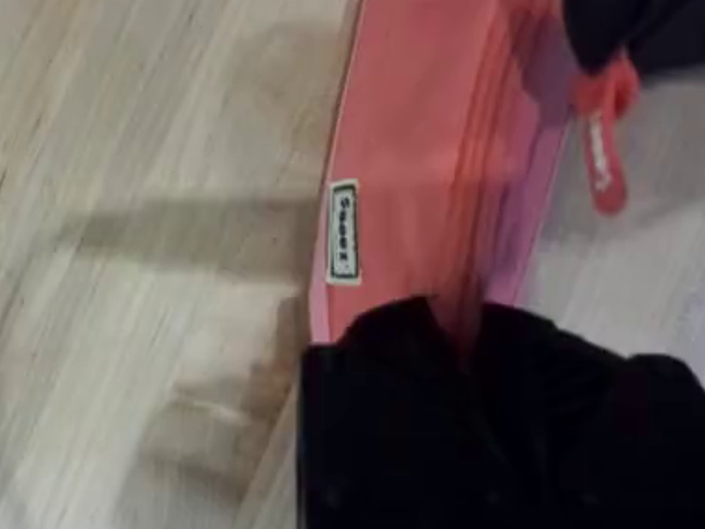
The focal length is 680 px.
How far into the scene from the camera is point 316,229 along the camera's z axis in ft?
0.925

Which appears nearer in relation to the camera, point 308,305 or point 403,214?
point 403,214

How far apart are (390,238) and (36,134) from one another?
0.164m

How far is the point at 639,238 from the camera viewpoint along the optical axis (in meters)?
0.297

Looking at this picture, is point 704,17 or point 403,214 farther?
point 403,214

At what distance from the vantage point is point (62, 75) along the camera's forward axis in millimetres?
273

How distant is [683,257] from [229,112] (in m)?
0.200

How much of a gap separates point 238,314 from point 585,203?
15.3 centimetres

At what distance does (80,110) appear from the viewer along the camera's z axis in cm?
27.3

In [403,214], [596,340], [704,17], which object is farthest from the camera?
[596,340]

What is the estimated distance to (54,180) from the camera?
271 millimetres

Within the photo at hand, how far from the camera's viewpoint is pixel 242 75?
0.923ft

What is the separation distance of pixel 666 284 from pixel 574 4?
0.159 m

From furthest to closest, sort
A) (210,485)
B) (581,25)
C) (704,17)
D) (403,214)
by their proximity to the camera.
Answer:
(210,485) > (403,214) > (581,25) > (704,17)

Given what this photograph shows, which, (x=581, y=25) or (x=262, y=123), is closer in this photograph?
(x=581, y=25)

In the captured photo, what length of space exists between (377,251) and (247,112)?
107mm

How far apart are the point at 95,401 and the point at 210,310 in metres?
0.060

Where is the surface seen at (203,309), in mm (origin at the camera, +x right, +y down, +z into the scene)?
(-62, 19, 276)

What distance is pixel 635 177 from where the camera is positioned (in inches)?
11.72

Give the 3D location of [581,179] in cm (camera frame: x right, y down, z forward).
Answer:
(9.5, -3.6, 29.5)

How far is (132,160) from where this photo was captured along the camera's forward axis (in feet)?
0.902

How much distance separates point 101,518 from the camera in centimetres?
26.8

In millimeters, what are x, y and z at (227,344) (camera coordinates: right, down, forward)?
(-52, 33, 276)
